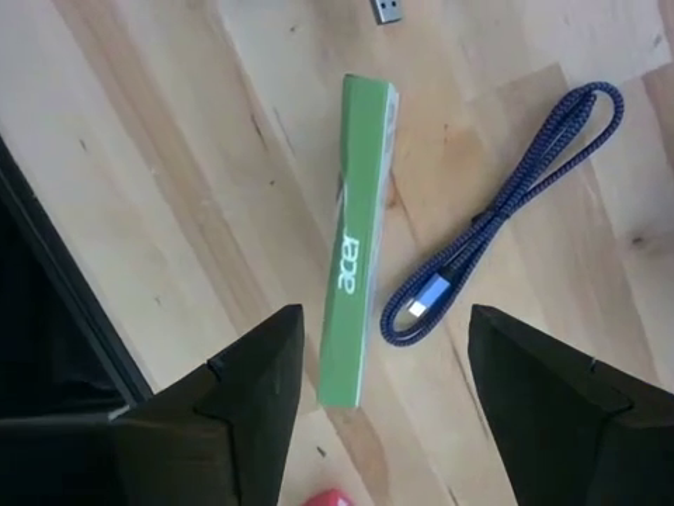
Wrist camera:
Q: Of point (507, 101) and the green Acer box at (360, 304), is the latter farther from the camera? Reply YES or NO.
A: NO.
